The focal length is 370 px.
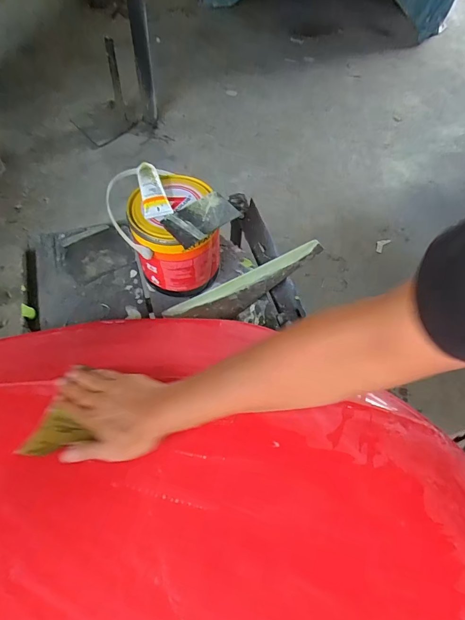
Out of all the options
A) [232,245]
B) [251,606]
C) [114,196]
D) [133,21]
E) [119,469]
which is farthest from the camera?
[133,21]

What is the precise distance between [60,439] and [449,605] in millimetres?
481

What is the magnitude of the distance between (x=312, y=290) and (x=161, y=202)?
1.007m

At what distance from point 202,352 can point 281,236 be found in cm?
124.7

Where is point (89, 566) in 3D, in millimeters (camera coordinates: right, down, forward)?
(-158, 283, 409)

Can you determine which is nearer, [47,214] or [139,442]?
[139,442]

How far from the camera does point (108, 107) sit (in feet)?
6.625

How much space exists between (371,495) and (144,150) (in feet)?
5.935

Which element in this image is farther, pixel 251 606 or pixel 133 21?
pixel 133 21

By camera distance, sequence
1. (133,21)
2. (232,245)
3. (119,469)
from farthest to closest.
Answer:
(133,21), (232,245), (119,469)

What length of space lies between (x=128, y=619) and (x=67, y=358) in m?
0.342

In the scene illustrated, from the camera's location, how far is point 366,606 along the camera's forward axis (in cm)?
38.9

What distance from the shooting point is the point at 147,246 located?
58.8cm

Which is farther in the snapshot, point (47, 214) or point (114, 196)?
point (47, 214)

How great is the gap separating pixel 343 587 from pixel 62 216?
6.151 ft

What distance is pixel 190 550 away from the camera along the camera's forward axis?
1.361 ft

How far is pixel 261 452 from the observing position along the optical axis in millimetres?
476

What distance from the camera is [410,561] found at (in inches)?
16.05

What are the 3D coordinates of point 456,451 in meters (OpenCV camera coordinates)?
(0.306, 0.193, 0.506)

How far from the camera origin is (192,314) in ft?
2.271

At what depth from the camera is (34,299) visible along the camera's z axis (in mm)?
692

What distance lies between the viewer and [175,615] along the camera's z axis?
38.3cm

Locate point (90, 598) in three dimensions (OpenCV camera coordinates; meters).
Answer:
(-0.150, 0.307, 0.394)
